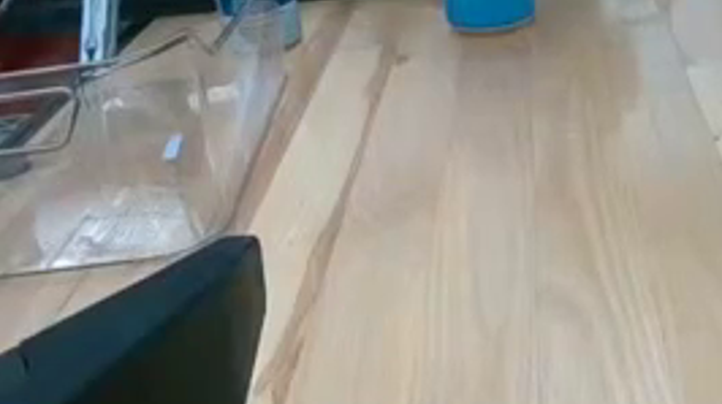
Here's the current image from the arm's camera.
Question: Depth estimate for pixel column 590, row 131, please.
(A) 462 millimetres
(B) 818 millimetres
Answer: A

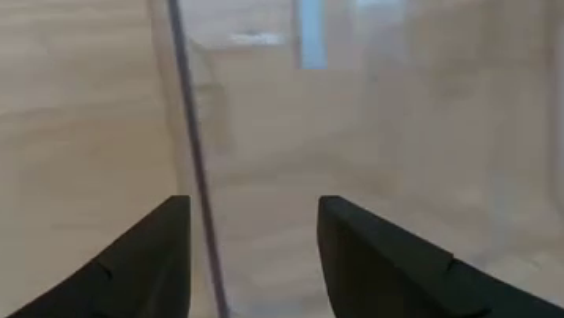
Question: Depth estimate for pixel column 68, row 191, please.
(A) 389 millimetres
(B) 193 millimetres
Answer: B

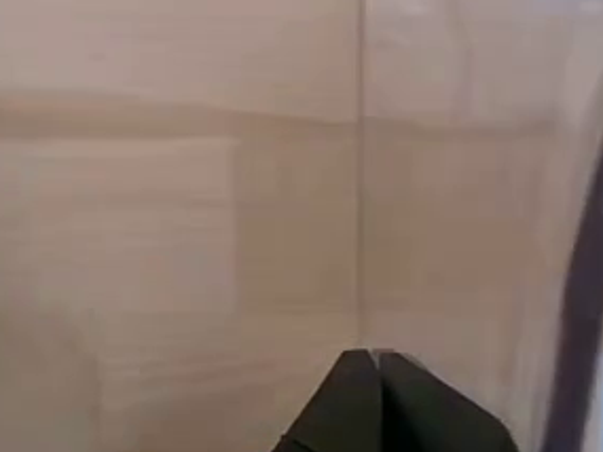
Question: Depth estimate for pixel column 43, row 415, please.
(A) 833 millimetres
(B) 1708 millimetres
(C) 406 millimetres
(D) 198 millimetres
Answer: D

